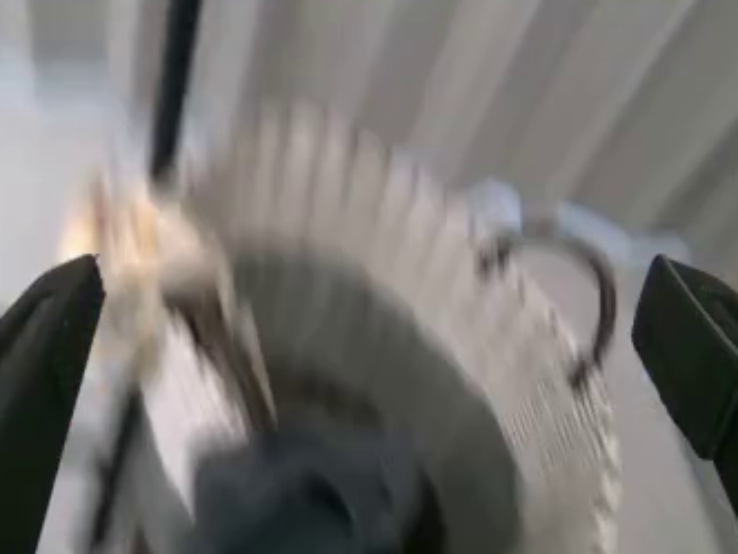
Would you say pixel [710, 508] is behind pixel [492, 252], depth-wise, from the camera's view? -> Yes
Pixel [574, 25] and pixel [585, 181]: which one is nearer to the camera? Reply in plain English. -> In the depth comparison of pixel [574, 25] and pixel [585, 181], the closer one is pixel [574, 25].
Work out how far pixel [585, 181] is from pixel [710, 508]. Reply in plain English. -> Pixel [710, 508] lies at a distance from pixel [585, 181] of about 0.61 m.
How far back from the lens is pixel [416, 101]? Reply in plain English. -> The z-distance from the camera to pixel [416, 101] is 1.27 m.
